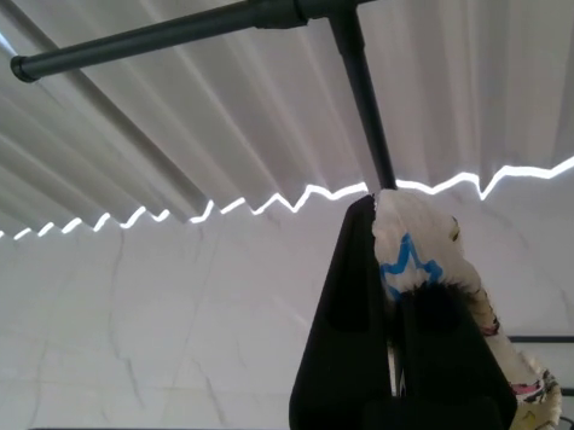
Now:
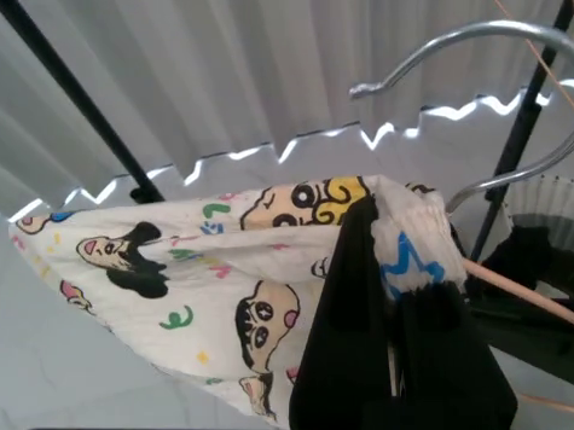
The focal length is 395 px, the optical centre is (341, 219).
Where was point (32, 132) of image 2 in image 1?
[256, 137]
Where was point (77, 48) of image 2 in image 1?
[312, 63]
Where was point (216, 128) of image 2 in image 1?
[421, 143]
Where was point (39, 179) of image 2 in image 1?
[251, 177]
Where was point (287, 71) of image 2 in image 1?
[516, 88]
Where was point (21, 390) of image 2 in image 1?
[221, 370]
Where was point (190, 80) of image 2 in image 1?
[408, 94]
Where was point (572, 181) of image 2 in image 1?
out of view
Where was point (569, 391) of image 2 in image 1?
out of view
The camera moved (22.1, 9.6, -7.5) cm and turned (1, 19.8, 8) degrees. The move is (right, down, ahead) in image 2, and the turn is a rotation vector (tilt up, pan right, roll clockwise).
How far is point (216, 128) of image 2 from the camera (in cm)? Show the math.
Match in image 1: (421, 143)
Lens distortion: small
Corrected for the turn = (421, 143) rotated by (-1, -19.8, -8) degrees = (273, 150)
Parallax in x = 273 - 216 = 57 px
Pixels from centre = 273 - 341 = -68 px
Depth = (focal length * move right - pixels from centre * move ahead) / parallax = (395 * 22.1 - (-68) * (-7.5)) / 57 = (8729.5 - 510) / 57 = 8219.5 / 57 = 144.2 cm
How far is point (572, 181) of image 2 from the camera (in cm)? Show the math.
Match in image 1: out of view, so can't triangulate
Estimated depth: about 96.0 cm
